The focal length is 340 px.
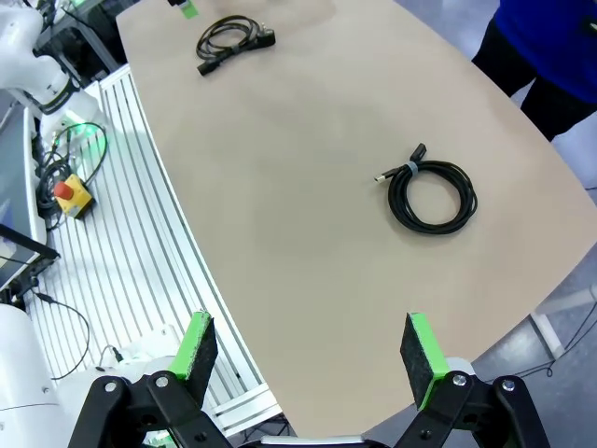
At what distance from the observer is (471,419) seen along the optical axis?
0.291 feet

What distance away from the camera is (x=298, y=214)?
48.3cm

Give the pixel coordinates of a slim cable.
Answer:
[431, 195]

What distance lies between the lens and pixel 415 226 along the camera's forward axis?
1.438ft

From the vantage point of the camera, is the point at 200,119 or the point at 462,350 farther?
the point at 200,119

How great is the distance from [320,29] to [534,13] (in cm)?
45.7

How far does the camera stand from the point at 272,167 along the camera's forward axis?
514 millimetres

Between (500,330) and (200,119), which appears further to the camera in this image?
(200,119)

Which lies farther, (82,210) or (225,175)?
(82,210)

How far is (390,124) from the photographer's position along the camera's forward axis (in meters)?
0.512

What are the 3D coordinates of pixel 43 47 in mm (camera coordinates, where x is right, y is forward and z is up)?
(-1527, 1370, 1110)

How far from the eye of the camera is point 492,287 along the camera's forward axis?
0.410m

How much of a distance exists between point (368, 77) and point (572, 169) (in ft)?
5.117

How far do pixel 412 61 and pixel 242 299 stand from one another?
51.5cm

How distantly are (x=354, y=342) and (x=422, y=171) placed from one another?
0.267 metres

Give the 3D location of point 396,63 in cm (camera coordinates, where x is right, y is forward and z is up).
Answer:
(18.3, 55.4, 31.2)

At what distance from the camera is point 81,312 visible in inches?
25.30

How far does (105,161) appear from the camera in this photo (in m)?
0.767
